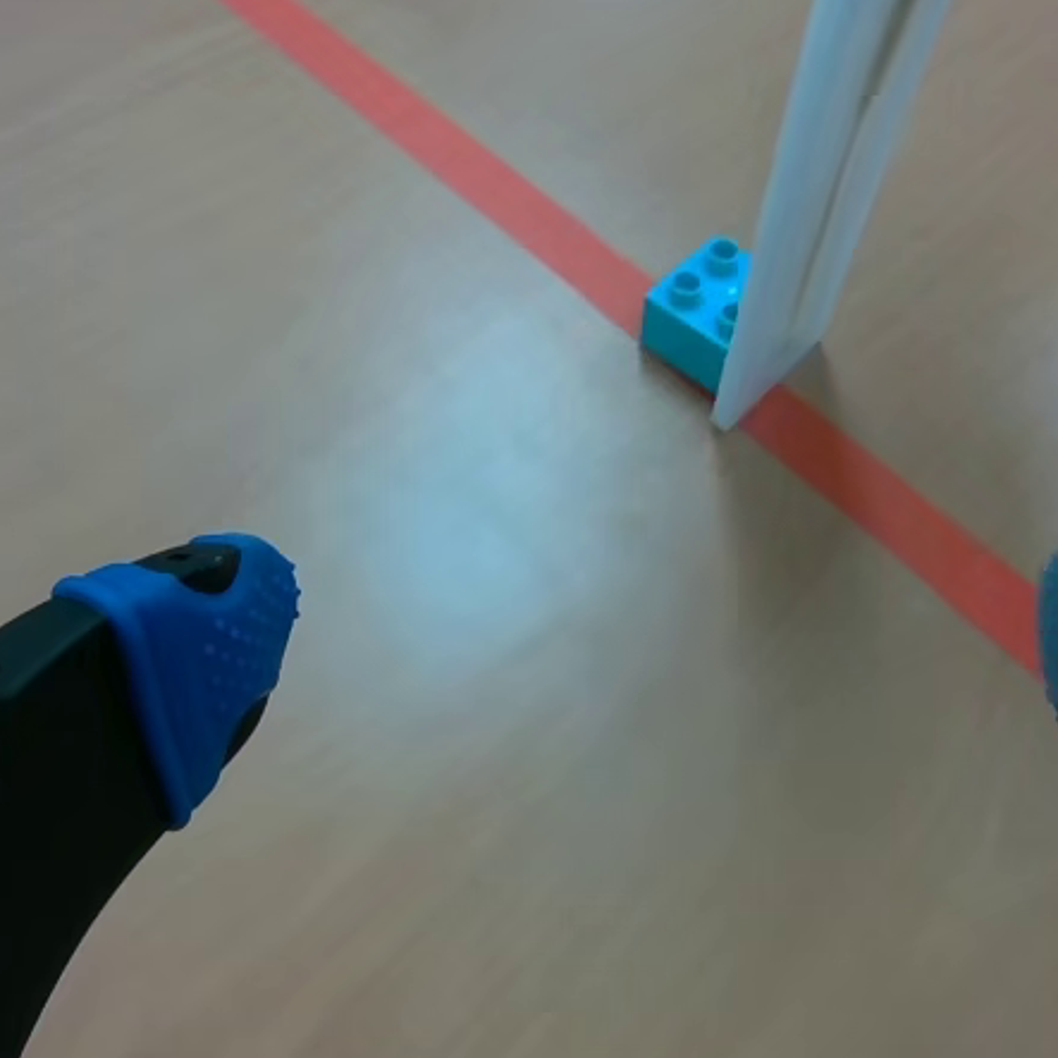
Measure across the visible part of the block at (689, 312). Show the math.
Real span ≈ 3.4 cm
Endpoints: (676, 368), (708, 241)
Apparent span = √((708 − 676)² + (368 − 241)²) = 131 px
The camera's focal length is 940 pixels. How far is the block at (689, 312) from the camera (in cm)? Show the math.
Distance from the camera = focal length × real span ÷ apparent span = 940 × 3.4 ÷ 131 = 24.4 cm
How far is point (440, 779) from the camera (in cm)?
20.5
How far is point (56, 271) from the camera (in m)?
0.26
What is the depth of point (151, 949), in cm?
18.8
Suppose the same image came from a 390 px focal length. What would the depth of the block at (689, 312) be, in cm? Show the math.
Distance from the camera = focal length × real span ÷ apparent span = 390 × 3.4 ÷ 131 = 10.1 cm
